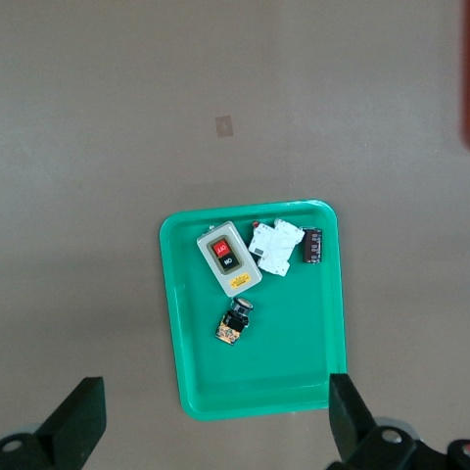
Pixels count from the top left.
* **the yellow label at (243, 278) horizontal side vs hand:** right
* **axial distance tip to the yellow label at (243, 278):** 381 mm
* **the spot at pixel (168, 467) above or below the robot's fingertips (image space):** below
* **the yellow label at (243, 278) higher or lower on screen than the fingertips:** higher
